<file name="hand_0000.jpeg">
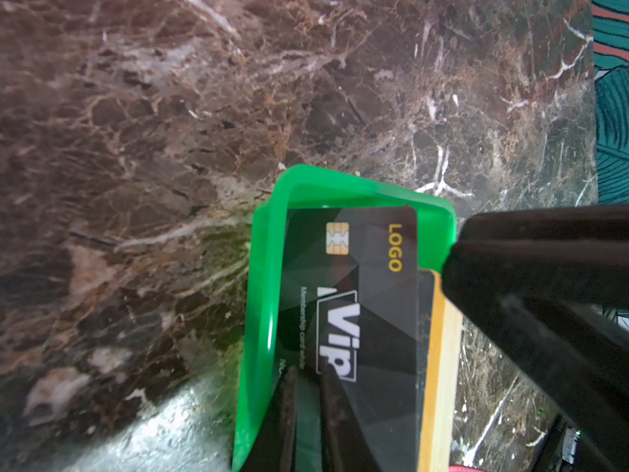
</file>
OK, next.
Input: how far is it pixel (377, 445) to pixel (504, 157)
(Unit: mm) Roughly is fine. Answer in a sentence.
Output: The segment joining pixel (377, 445) and pixel (504, 157) has a length of 248 millimeters.
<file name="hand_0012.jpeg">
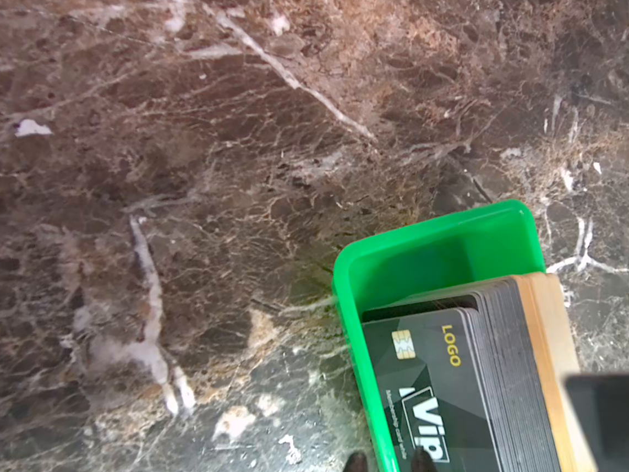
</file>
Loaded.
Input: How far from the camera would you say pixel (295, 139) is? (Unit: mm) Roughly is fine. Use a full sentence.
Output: The distance between the camera and pixel (295, 139) comes out to 173 millimeters.
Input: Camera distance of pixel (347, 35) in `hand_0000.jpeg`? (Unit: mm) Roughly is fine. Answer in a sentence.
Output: Seen from the camera, pixel (347, 35) in `hand_0000.jpeg` lies at a depth of 135 millimeters.
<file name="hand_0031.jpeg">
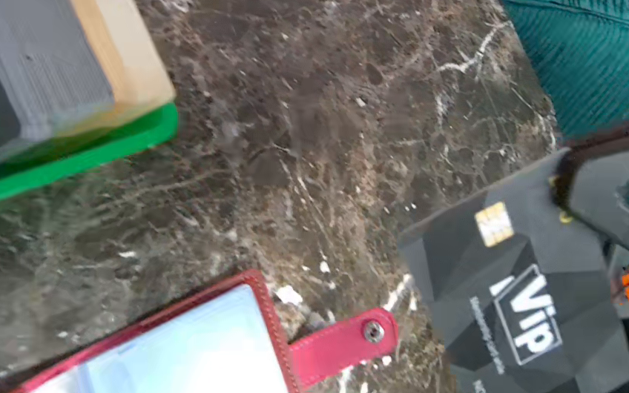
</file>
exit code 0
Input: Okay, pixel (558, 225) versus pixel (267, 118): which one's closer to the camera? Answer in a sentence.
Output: Between pixel (558, 225) and pixel (267, 118), the one closer to the camera is pixel (558, 225).
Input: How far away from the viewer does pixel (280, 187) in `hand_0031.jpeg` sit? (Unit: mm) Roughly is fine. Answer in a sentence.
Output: The distance from the camera to pixel (280, 187) in `hand_0031.jpeg` is 287 millimeters.
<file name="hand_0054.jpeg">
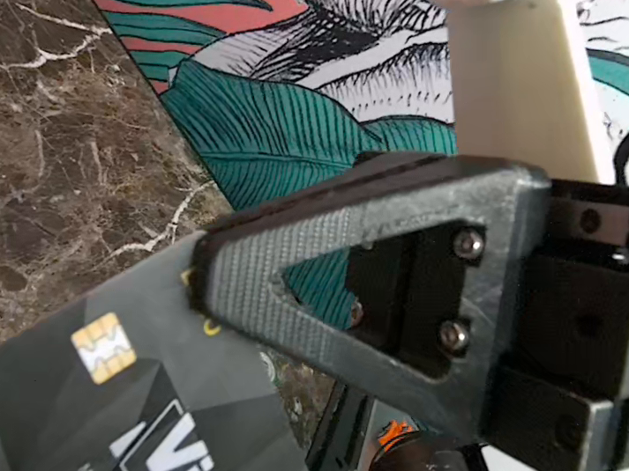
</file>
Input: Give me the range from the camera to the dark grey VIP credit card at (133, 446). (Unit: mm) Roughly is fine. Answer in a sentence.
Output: The camera sees the dark grey VIP credit card at (133, 446) at a depth of 120 millimeters.
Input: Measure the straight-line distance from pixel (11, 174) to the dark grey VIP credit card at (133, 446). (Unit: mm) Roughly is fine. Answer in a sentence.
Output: Taking depth into account, pixel (11, 174) and the dark grey VIP credit card at (133, 446) are 338 millimeters apart.
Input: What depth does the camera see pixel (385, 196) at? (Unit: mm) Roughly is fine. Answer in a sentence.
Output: In this image, the depth of pixel (385, 196) is roughly 133 millimeters.
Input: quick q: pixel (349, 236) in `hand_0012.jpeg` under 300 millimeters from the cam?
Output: Yes.
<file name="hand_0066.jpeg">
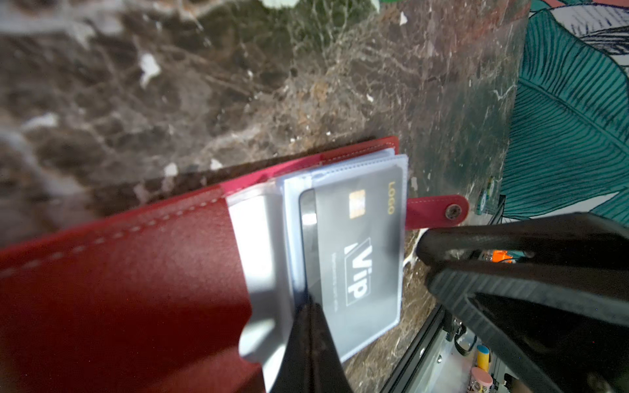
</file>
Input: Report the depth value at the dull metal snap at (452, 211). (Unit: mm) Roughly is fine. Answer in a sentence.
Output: From the lens, the dull metal snap at (452, 211) is about 147 millimeters away.
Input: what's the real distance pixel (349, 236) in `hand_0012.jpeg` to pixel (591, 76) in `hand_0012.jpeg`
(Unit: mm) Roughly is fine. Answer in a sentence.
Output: The real-world distance between pixel (349, 236) in `hand_0012.jpeg` and pixel (591, 76) in `hand_0012.jpeg` is approximately 206 millimeters.
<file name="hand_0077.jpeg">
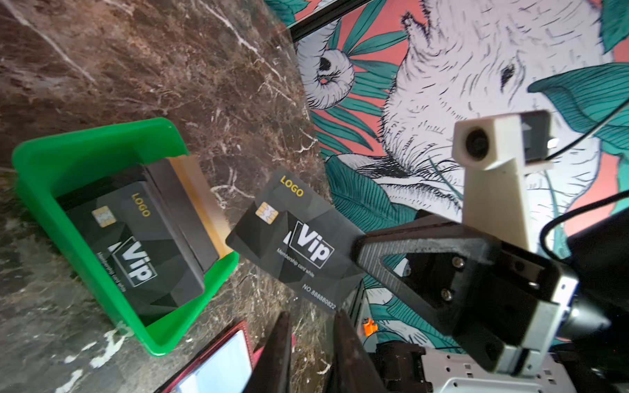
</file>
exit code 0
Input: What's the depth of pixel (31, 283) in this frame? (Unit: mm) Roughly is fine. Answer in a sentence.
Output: The estimated depth of pixel (31, 283) from the camera is 128 millimeters.
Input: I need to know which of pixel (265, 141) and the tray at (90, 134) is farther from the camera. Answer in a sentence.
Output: Given pixel (265, 141) and the tray at (90, 134), the farther one from the lens is pixel (265, 141).
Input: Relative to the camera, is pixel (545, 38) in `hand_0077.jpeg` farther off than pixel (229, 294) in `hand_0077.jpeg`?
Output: Yes.
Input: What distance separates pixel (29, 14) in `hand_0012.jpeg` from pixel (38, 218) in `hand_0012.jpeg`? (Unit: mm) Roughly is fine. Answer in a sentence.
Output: The straight-line distance between pixel (29, 14) in `hand_0012.jpeg` and pixel (38, 218) in `hand_0012.jpeg` is 68 millimeters.
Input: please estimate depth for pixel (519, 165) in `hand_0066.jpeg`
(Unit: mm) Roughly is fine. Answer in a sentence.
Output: From where the picture was taken, pixel (519, 165) in `hand_0066.jpeg` is about 503 millimeters away.
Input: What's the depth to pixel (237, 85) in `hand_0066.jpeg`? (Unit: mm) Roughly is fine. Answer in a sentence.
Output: From where the picture was taken, pixel (237, 85) in `hand_0066.jpeg` is about 67 millimeters away.
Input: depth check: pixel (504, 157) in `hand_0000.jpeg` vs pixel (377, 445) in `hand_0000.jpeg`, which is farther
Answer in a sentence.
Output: Measured from the camera, the farther of pixel (504, 157) in `hand_0000.jpeg` and pixel (377, 445) in `hand_0000.jpeg` is pixel (504, 157) in `hand_0000.jpeg`.
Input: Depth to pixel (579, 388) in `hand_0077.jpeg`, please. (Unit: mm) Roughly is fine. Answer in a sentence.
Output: Seen from the camera, pixel (579, 388) in `hand_0077.jpeg` lies at a depth of 342 millimeters.
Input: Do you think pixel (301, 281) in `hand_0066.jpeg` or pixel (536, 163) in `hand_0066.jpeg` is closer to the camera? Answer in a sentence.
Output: Checking pixel (301, 281) in `hand_0066.jpeg` against pixel (536, 163) in `hand_0066.jpeg`, the one with less depth is pixel (301, 281) in `hand_0066.jpeg`.
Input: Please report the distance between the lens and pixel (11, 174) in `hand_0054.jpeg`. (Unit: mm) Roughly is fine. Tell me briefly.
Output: Pixel (11, 174) in `hand_0054.jpeg` is at a depth of 405 millimeters.
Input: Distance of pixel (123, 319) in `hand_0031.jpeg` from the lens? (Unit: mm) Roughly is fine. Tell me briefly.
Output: The depth of pixel (123, 319) in `hand_0031.jpeg` is 224 millimeters.
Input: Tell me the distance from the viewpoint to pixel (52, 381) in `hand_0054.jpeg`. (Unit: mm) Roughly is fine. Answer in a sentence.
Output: The estimated depth of pixel (52, 381) in `hand_0054.jpeg` from the camera is 110 millimeters.
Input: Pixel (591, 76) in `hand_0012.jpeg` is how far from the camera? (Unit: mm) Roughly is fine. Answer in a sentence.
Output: The camera sees pixel (591, 76) in `hand_0012.jpeg` at a depth of 226 millimeters.
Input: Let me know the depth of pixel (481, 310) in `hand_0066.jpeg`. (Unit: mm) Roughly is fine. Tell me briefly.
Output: Pixel (481, 310) in `hand_0066.jpeg` sits 95 millimeters from the camera.
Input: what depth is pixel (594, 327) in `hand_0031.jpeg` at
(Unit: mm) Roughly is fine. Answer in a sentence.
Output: Along the camera's viewing axis, pixel (594, 327) in `hand_0031.jpeg` is 145 millimeters out.
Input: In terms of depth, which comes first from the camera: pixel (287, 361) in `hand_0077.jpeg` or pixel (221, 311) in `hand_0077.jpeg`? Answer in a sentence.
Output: Comparing how far pixel (287, 361) in `hand_0077.jpeg` and pixel (221, 311) in `hand_0077.jpeg` are from the camera, the nearer is pixel (287, 361) in `hand_0077.jpeg`.
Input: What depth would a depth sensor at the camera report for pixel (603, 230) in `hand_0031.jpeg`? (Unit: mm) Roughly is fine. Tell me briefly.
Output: Measured from the camera, pixel (603, 230) in `hand_0031.jpeg` is 127 millimeters away.
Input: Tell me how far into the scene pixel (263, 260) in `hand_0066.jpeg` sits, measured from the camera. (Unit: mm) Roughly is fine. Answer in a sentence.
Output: Relative to the camera, pixel (263, 260) in `hand_0066.jpeg` sits at a depth of 80 millimeters.
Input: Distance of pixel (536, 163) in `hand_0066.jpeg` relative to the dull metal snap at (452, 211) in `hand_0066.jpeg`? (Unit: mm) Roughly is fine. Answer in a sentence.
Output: The dull metal snap at (452, 211) in `hand_0066.jpeg` and pixel (536, 163) in `hand_0066.jpeg` are 528 millimeters apart.
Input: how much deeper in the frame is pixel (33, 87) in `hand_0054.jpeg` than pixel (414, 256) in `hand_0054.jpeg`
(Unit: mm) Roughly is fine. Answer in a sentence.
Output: Compared with pixel (414, 256) in `hand_0054.jpeg`, pixel (33, 87) in `hand_0054.jpeg` is farther from the lens by 315 millimeters.
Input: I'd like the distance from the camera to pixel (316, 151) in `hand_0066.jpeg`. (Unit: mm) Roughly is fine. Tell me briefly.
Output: Pixel (316, 151) in `hand_0066.jpeg` lies at roughly 94 millimeters from the camera.
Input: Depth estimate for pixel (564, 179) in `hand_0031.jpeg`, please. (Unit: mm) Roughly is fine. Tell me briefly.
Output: The depth of pixel (564, 179) in `hand_0031.jpeg` is 126 millimeters.
